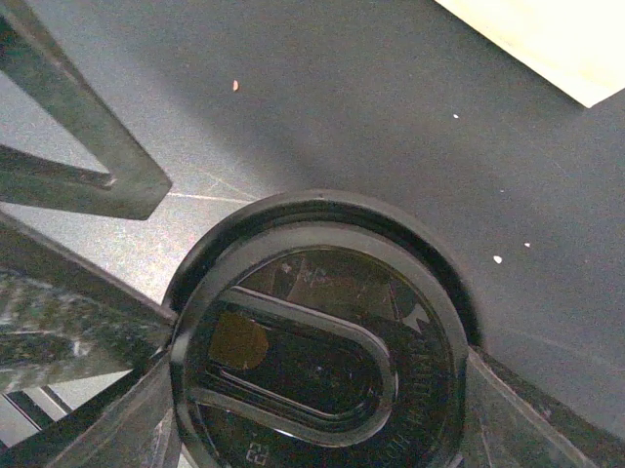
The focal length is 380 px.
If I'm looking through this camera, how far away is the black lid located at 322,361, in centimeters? 9.0 centimeters from the camera.
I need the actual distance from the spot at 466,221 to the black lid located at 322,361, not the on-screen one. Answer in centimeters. About 14.4 centimeters.
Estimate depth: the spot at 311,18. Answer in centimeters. Estimated at 20.6 centimeters.
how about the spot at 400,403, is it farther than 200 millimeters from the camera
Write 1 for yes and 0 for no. 0
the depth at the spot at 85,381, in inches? Around 8.5 inches.
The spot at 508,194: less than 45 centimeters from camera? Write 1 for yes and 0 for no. 1
